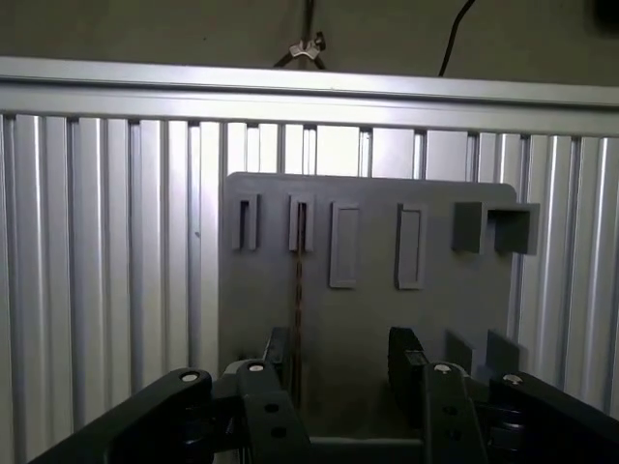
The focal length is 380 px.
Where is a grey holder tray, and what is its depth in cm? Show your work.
Location: (407, 253)
Edge pixels: (220, 302), (506, 313)
Apparent span = sqrt((506 - 220)^2 + (313 - 302)^2) = 286 px
Actual span ≈ 20.6 cm
Depth = focal length * actual span / apparent span = 380 * 20.6 / 286 = 27.4 cm
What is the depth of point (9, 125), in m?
0.252
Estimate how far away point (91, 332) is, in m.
0.263
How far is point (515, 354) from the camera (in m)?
0.247
